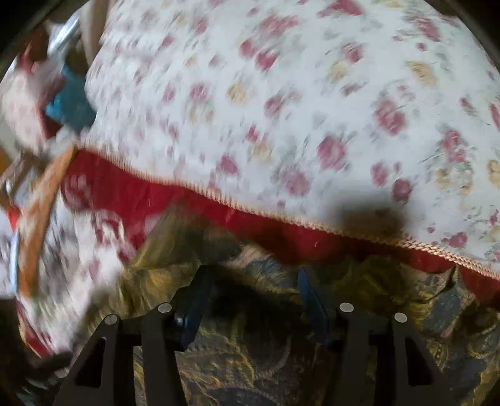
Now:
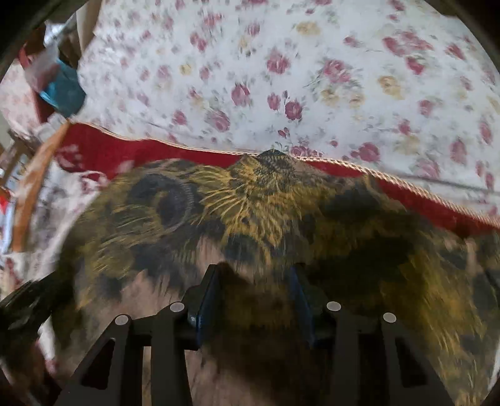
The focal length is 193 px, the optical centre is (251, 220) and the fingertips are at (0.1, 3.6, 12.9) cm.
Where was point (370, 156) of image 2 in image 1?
[458, 243]
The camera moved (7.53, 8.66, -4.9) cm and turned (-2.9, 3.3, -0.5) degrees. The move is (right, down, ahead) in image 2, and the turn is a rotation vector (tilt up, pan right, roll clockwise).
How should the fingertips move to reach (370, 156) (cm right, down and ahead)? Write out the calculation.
Match in image 1: (458, 243)
Lens distortion: too large to triangulate
Estimated depth ≈ 16.6 cm
Right of the camera ≈ 12.5 cm
Down from the camera ≈ -6.7 cm
Offset = (right, down, depth) - fingertips = (12.5, -6.7, 16.6) - (0.1, 3.6, 12.9) = (12.4, -10.3, 3.7) cm
Between the fingers? no
